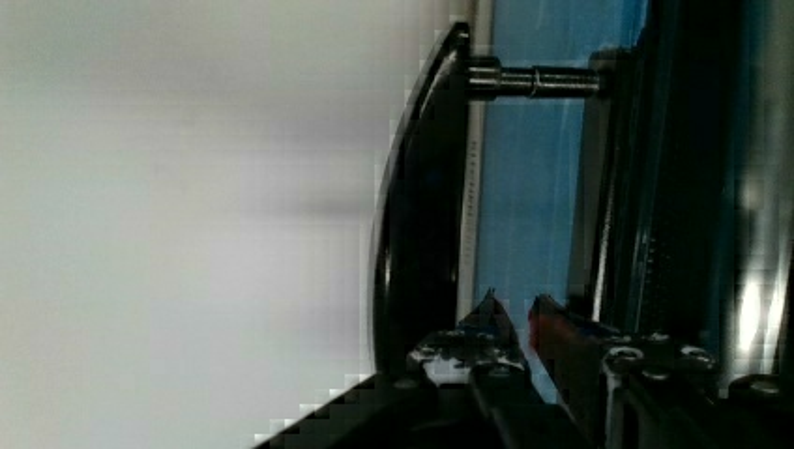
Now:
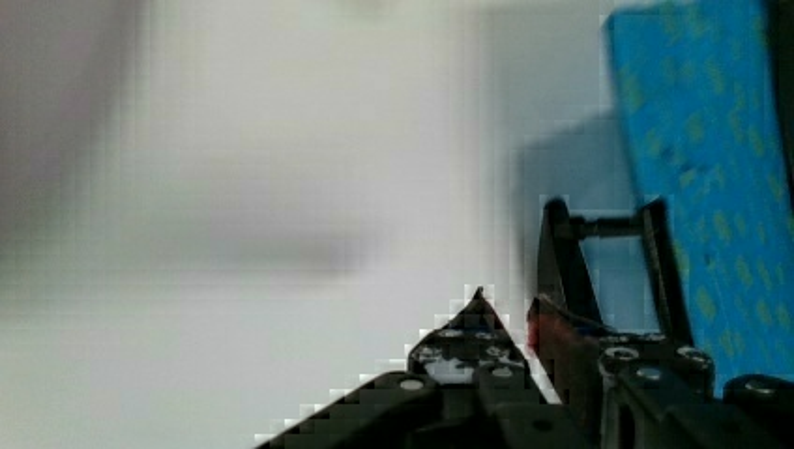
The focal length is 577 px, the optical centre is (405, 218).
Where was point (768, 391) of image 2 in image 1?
on the gripper
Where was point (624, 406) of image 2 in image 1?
on the gripper
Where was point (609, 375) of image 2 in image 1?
on the gripper
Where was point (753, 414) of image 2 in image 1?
on the gripper
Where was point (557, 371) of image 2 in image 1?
on the gripper
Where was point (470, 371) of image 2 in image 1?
on the gripper
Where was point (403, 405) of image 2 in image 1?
on the gripper
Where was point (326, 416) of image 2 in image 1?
on the gripper
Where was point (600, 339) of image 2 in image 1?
on the gripper
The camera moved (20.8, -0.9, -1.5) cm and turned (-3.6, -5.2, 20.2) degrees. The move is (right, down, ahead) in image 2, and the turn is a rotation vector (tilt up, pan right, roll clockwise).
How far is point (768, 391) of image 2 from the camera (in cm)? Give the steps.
Same point in image 1: it moves with the camera, so can't triangulate
Depth ≈ 10.6 cm
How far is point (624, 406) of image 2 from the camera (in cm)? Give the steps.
Same point in image 1: it moves with the camera, so can't triangulate
Depth ≈ 11.1 cm
